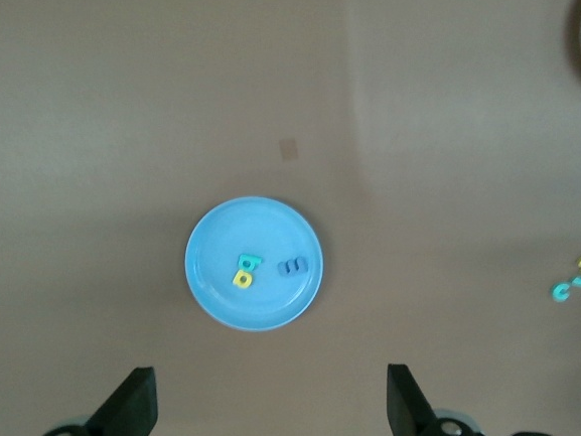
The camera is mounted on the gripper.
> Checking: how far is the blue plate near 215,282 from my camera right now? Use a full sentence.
The blue plate near 215,282 appears at a camera distance of 583 mm.
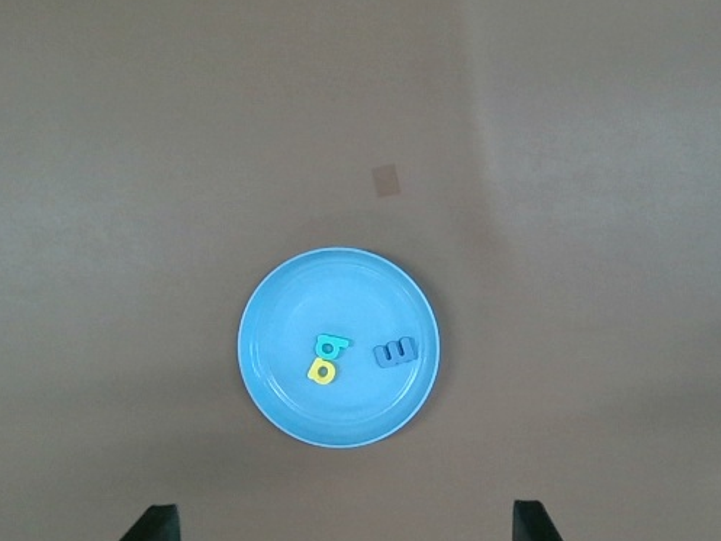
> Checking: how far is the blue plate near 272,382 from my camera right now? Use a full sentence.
The blue plate near 272,382 appears at a camera distance of 566 mm.
